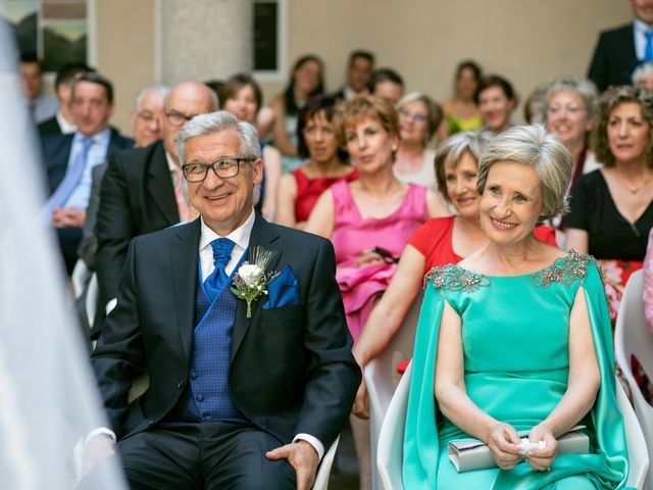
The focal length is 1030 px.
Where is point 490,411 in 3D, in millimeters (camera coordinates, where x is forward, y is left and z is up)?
(3332, -532, -542)

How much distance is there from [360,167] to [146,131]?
1854 millimetres

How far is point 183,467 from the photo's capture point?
3.33 meters

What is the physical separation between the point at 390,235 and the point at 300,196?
109 cm

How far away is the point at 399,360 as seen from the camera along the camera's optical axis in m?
4.20

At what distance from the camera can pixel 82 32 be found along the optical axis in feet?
35.8

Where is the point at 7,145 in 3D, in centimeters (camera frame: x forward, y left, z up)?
(107, 33, 10)

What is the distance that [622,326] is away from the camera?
13.1 feet

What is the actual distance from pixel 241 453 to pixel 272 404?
24 cm

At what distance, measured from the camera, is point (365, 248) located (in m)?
5.17

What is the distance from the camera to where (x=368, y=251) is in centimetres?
511

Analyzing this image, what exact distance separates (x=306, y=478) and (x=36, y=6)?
8.96 m

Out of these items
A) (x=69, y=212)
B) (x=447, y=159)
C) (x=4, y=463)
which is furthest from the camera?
(x=69, y=212)

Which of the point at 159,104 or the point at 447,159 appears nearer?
the point at 447,159

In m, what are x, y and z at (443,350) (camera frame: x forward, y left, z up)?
(3.39, -0.39, -0.35)

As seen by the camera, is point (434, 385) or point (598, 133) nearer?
point (434, 385)

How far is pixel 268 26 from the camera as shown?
10773 millimetres

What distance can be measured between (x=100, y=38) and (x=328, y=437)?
8420 millimetres

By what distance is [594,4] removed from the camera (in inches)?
405

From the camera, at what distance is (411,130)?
280 inches

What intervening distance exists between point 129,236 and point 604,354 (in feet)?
8.38

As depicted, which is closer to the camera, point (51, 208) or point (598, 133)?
point (598, 133)

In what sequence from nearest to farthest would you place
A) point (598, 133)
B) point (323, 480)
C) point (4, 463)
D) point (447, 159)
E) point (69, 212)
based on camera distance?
point (4, 463) → point (323, 480) → point (447, 159) → point (598, 133) → point (69, 212)
